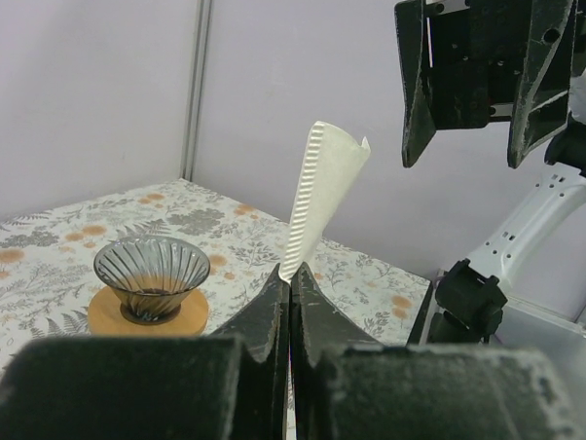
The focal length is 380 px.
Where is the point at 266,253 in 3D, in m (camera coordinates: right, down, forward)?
(-0.055, 0.068, 0.777)

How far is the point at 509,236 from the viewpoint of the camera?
528 mm

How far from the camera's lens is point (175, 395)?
0.032 meters

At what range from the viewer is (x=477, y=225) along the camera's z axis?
2.661 feet

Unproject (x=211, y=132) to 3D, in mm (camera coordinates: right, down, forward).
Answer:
(-221, -236, 1037)

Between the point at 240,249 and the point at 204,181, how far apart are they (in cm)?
39.2

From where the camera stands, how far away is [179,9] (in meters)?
0.879

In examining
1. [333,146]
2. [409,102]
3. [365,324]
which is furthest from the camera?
[365,324]

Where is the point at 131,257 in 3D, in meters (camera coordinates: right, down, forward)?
(-0.172, 0.040, 0.406)

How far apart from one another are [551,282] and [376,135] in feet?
1.569

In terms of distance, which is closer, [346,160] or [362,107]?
[346,160]

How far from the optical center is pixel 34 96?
2.187ft

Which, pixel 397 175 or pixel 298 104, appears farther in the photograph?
pixel 298 104

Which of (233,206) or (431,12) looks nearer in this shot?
(431,12)

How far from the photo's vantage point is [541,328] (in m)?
0.727

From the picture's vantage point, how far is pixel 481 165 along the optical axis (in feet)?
2.548

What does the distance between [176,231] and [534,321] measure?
2.441 ft

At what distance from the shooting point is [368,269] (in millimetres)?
806

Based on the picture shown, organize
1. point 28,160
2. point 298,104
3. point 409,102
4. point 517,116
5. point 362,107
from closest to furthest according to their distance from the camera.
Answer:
point 517,116, point 409,102, point 28,160, point 362,107, point 298,104

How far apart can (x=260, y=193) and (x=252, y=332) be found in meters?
0.943

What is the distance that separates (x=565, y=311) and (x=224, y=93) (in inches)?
36.59

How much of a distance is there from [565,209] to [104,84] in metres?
0.845

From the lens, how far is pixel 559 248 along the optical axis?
0.755 meters
